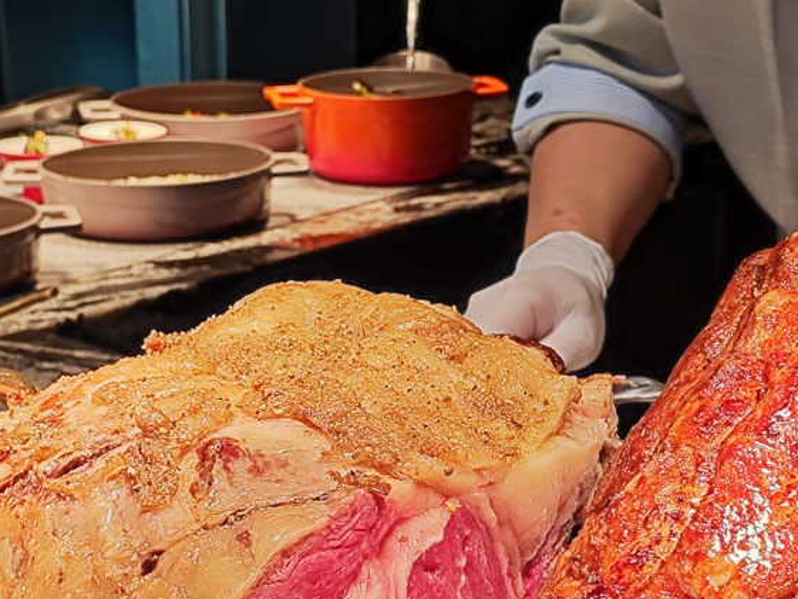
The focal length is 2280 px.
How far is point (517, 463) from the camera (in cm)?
98.6
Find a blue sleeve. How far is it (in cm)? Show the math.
Location: (593, 104)
Edge pixels: (518, 94), (684, 125)
Size in pixels = sqrt((684 - 518)**2 + (125 - 94)**2) = 169 px
True size ~ 11.5 cm
Distance = focal length * true size / size in pixels = 2280 * 11.5 / 169 = 155.1 cm
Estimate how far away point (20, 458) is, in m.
0.995
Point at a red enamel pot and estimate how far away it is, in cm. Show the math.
Location: (387, 123)
Edge pixels: (273, 105), (504, 91)
Size in pixels = sqrt((504 - 273)**2 + (105 - 91)**2) = 231 px
True size ~ 19.5 cm
Distance = focal length * true size / size in pixels = 2280 * 19.5 / 231 = 192.5 cm
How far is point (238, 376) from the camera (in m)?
1.017
